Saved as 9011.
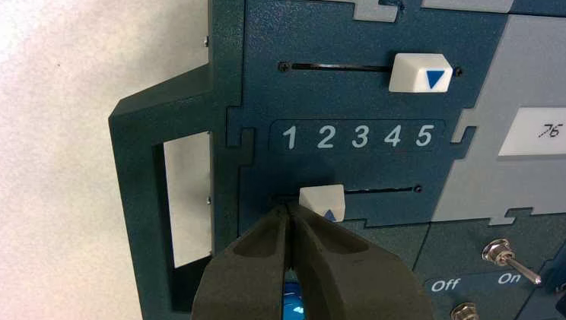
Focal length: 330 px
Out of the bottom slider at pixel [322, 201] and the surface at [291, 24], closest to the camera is the surface at [291, 24].
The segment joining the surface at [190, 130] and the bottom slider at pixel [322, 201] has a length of 6.0 cm.
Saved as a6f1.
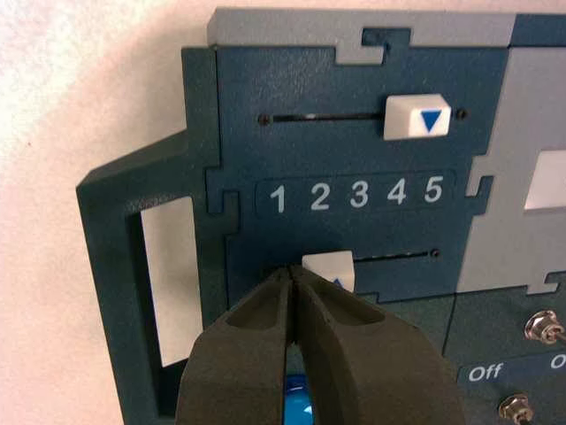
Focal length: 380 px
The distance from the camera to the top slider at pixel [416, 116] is 11.8 cm.
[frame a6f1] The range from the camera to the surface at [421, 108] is 11.8 cm.
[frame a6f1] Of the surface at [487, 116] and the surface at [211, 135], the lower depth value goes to the surface at [211, 135].
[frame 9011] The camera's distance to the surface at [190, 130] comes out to 12.0 cm.
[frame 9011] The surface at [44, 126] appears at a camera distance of 19.1 cm.
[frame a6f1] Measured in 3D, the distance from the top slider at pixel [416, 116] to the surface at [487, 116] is 4.1 cm.
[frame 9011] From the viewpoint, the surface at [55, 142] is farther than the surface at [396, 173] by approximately 4.4 cm.
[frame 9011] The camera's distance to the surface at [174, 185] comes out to 22.6 cm.
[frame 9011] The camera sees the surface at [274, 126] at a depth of 12.6 cm.
